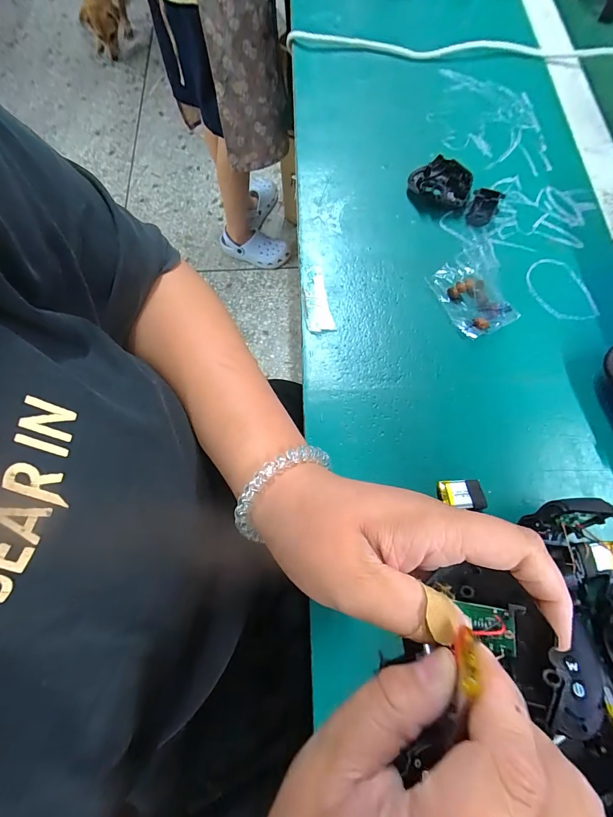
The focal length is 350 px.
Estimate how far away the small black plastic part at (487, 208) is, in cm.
34.2
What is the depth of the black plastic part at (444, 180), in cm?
35.1
